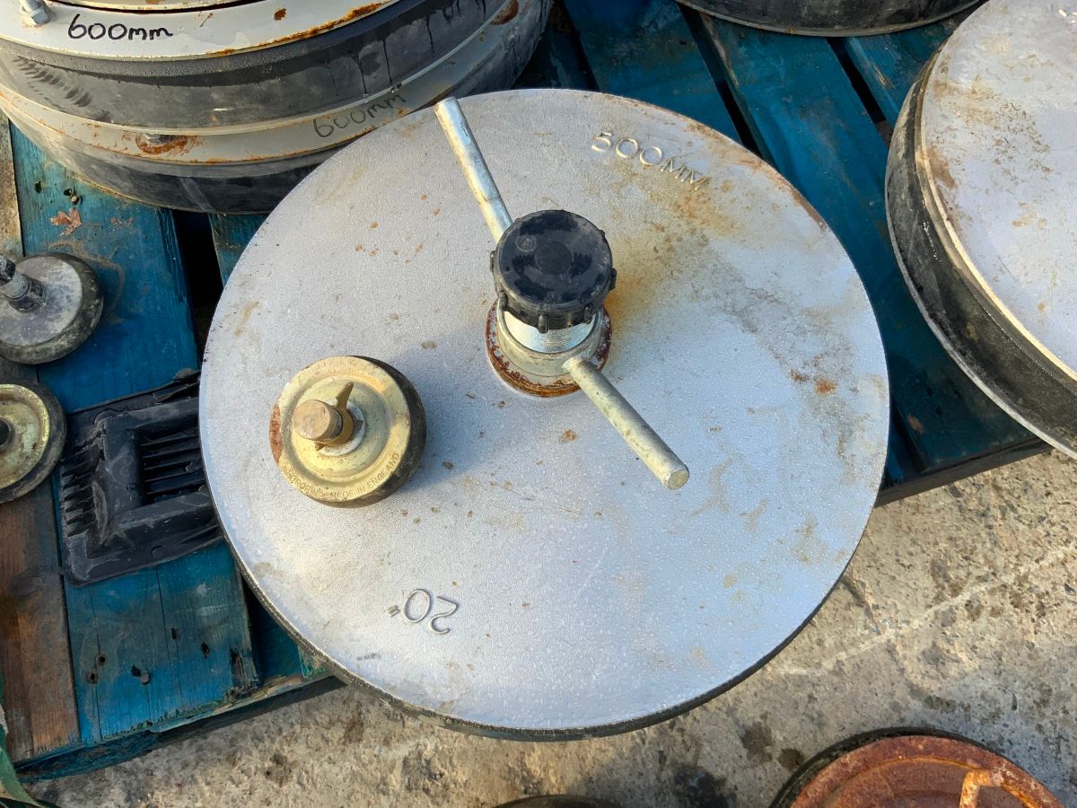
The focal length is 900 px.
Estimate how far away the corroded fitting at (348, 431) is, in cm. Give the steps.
Endpoints: (269, 431), (426, 431)
Real size ≈ 9.8 cm
Apparent size = 426 − 269 = 157 px
Depth = focal length × real size ÷ apparent size = 900 × 9.8 ÷ 157 = 56.2 cm
